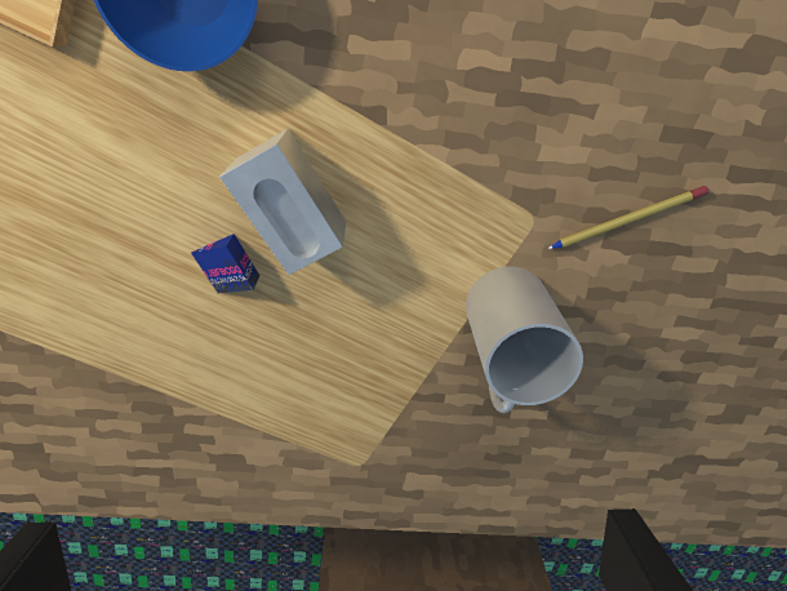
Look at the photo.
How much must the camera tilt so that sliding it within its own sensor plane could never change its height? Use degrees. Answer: About 28 degrees.
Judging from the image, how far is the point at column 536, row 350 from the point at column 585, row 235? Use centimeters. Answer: About 12 centimeters.
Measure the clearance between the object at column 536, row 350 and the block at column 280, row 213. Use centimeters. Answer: About 14 centimeters.
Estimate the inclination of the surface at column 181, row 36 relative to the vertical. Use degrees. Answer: About 42 degrees.
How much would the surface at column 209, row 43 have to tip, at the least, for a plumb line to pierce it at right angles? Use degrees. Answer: About 51 degrees.
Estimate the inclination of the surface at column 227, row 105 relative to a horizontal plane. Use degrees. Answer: About 0 degrees.
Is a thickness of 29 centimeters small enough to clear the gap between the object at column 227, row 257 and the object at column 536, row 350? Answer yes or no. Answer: No.
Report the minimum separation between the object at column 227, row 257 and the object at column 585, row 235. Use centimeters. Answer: About 27 centimeters.
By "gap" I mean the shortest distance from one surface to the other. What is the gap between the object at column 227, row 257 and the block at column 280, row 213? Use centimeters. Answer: About 4 centimeters.
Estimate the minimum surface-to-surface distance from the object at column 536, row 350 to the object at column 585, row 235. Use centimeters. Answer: About 3 centimeters.
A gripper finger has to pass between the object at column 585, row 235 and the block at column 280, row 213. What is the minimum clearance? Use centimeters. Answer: About 19 centimeters.
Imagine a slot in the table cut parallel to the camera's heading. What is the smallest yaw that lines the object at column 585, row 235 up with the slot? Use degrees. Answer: About 71 degrees.
